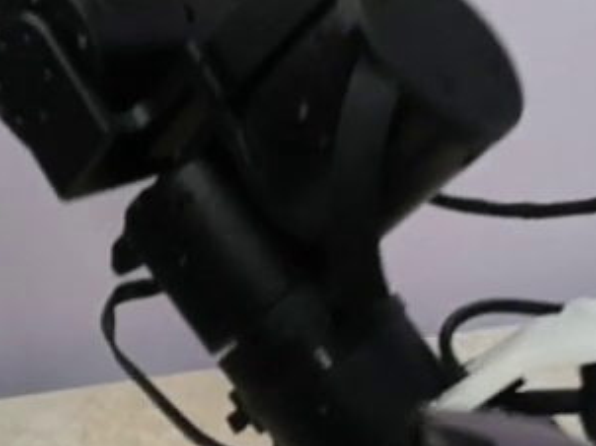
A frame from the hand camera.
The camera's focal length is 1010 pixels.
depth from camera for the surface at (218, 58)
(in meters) About 0.277 m.
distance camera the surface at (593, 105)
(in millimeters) Somewhere near 896 mm.
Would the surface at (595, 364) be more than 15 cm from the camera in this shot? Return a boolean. True
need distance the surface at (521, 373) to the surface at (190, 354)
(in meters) Close to 0.591 m.
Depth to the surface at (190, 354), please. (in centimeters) The surface at (190, 354) sits about 84.8 cm away.
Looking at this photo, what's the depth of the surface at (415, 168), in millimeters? Roughly 246 mm from the viewpoint.
